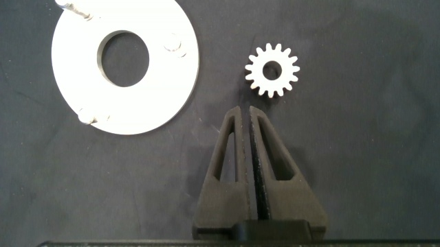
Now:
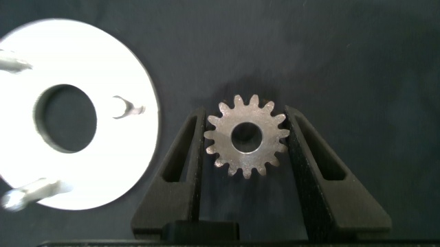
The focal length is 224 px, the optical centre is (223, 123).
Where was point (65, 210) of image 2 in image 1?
[114, 134]
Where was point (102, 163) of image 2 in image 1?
[150, 95]
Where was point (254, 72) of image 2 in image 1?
[276, 26]
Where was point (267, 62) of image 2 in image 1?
[287, 18]
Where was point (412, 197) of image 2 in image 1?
[399, 133]
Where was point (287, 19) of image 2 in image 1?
out of view
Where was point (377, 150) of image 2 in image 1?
[372, 93]
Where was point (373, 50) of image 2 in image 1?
[373, 11]
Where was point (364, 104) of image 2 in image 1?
[364, 54]
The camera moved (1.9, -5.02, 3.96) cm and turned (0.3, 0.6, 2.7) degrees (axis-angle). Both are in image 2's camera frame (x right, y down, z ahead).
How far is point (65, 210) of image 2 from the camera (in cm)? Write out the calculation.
Same point in image 1: (114, 134)
Lens distortion: small
Without the rotation = (114, 134) rotated by (-0.3, -0.6, -2.7) degrees = (112, 140)
Disparity in y = 140 - 210 = -70 px
Pixels from centre = 140 - 123 = 17 px
Depth = (focal length × move down - pixels from centre × move ahead) / disparity = (224 × (-5.02) - 17 × 3.96) / (-70) = (-1124.48 - 67.32) / (-70) = -1191.8 / (-70) = 17.0 cm
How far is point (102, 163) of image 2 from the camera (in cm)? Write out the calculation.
Same point in image 1: (150, 95)
Lens distortion: small
Without the rotation = (150, 95) rotated by (-0.3, -0.6, -2.7) degrees = (146, 100)
Disparity in y = 100 - 163 = -63 px
Pixels from centre = 100 - 123 = -23 px
Depth = (focal length × move down - pixels from centre × move ahead) / disparity = (224 × (-5.02) - (-23) × 3.96) / (-63) = (-1124.48 - (-91.08)) / (-63) = -1033.4 / (-63) = 16.4 cm
